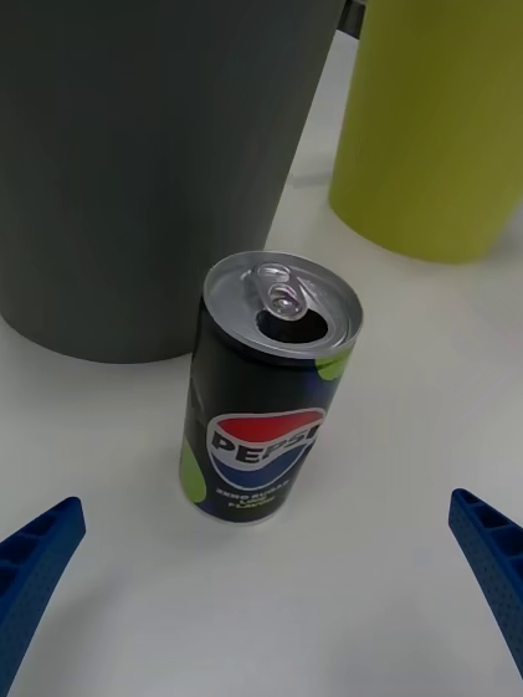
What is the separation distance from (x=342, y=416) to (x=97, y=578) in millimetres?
143

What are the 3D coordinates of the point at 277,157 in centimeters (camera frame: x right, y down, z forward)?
(0.7, -8.7, 22.5)

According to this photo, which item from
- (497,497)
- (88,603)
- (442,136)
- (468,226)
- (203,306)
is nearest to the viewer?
(203,306)

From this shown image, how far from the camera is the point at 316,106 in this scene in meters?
0.67

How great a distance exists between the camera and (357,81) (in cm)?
38.4

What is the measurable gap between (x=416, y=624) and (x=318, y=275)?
0.468 feet

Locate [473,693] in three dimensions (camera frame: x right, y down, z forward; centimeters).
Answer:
(7.9, 12.8, 17.2)

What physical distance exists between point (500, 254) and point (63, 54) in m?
0.41

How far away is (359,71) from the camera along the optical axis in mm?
378

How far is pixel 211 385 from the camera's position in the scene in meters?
0.16

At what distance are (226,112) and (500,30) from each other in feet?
0.68

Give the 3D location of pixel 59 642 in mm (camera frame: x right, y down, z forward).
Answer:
(-70, 101, 163)

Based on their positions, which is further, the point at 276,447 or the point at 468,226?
the point at 468,226

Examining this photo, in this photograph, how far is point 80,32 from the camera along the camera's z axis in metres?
0.15

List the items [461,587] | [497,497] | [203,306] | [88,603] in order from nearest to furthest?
[203,306] < [88,603] < [461,587] < [497,497]

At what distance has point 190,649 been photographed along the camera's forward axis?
6.63 inches

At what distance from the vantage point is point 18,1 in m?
0.14

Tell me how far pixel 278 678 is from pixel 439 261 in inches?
13.52

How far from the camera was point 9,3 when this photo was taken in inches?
5.69

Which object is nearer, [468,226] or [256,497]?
[256,497]

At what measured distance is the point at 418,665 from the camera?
0.18m

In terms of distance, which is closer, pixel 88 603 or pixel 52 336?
pixel 88 603

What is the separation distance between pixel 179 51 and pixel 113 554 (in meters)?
0.18
